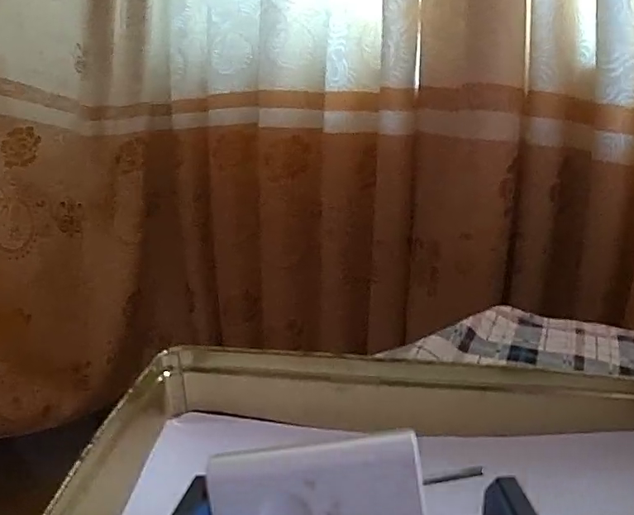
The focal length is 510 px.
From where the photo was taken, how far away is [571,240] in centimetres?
55.2

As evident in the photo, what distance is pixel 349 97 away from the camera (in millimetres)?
725

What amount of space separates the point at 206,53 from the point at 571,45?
0.707 m

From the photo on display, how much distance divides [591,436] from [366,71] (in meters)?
0.601

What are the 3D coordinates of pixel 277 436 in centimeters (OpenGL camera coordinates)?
(-2.0, -8.6, -23.2)

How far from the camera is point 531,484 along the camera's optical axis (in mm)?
200

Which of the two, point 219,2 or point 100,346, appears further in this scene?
point 100,346

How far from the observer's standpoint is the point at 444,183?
619 mm

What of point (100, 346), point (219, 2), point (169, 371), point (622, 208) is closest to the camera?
point (169, 371)

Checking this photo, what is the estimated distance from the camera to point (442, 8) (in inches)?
22.21

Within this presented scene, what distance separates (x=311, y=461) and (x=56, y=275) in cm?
97.8

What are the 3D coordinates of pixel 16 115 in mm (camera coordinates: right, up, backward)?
(-553, 289, -798)

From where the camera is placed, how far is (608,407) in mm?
219

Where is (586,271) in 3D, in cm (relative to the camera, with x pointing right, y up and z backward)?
(31.1, -0.6, -53.1)

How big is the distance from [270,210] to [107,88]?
48.5cm

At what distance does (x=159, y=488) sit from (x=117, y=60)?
3.388 feet

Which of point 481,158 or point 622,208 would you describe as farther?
point 481,158

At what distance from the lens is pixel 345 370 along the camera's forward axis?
0.771 feet

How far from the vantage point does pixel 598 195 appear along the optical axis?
0.502 metres

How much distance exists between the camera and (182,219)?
3.606 ft

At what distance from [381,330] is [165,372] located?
1.839ft

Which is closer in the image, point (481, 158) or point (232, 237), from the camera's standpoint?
point (481, 158)

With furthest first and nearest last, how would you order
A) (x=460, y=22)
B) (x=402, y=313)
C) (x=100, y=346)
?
(x=100, y=346), (x=402, y=313), (x=460, y=22)
